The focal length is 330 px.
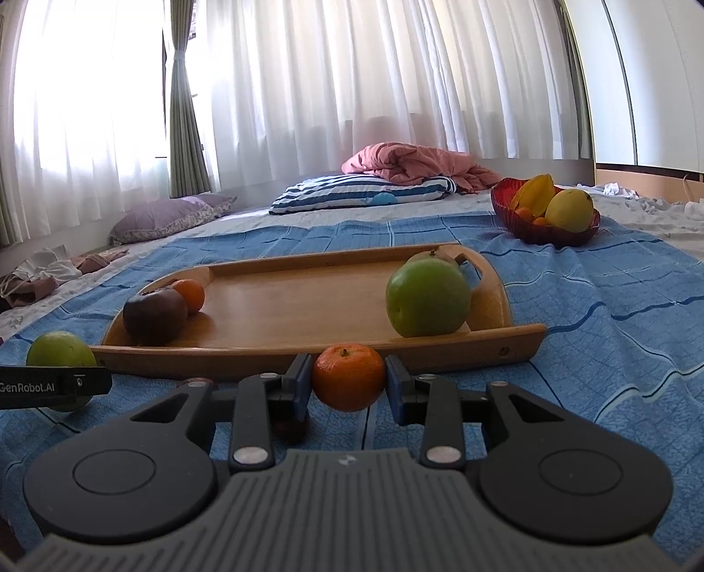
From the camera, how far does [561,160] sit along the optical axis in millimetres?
1520

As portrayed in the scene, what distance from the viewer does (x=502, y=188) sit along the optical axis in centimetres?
59.3

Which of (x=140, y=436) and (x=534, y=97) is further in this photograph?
(x=534, y=97)

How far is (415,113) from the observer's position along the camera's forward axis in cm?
159.6

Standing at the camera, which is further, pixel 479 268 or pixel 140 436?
pixel 479 268

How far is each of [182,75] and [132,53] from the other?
37.0cm

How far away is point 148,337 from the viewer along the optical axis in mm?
253

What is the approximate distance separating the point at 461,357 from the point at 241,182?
6.119 ft

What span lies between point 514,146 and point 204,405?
74.94 inches

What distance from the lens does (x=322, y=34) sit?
1439 millimetres

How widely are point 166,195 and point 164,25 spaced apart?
113.2cm

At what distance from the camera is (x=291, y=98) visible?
62.66 inches

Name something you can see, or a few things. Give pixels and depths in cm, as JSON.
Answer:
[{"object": "striped pillow", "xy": [366, 195], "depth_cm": 119.1}, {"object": "red bowl", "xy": [547, 234], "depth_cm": 46.6}, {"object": "small orange mandarin", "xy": [348, 375], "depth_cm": 11.9}, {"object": "pink blanket", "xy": [415, 162], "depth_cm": 117.4}, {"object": "purple pillow", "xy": [166, 217], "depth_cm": 127.2}, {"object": "green apple", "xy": [427, 297], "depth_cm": 20.8}]

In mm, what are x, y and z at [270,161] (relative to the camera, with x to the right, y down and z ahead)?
(-462, -704, 1741)

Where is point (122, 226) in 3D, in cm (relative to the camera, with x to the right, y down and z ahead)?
(-107.1, -27.2, 125.6)

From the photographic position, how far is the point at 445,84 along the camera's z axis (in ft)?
4.843

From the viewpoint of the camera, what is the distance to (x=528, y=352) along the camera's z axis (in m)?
0.198

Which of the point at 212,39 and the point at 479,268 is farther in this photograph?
the point at 212,39
